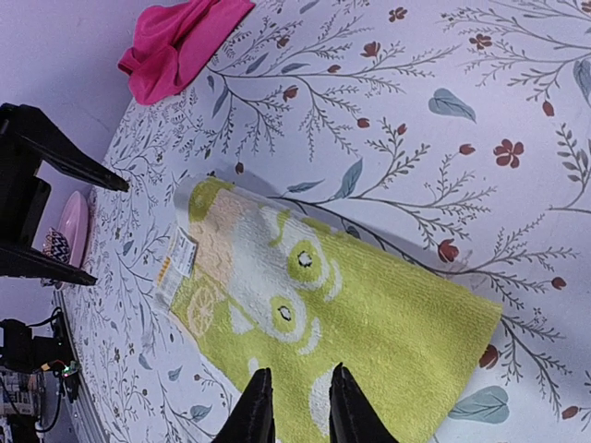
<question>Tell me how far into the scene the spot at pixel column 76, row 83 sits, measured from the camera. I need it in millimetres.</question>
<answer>482</answer>
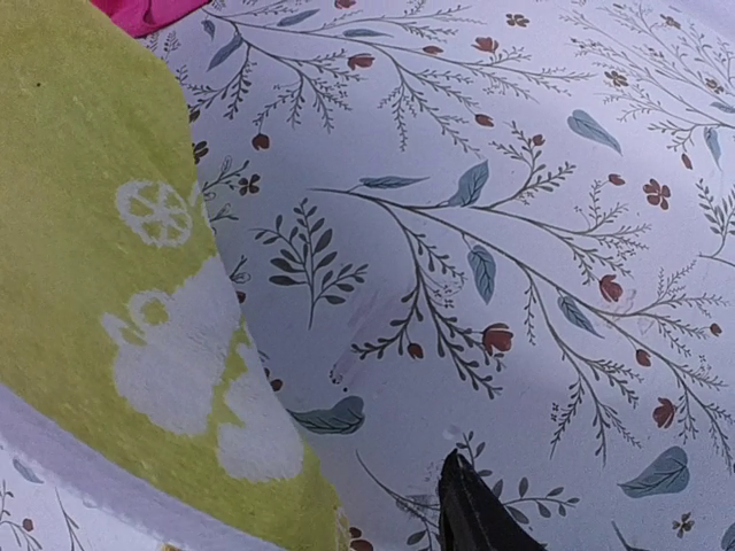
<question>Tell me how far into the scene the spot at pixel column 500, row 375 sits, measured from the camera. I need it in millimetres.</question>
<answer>132</answer>
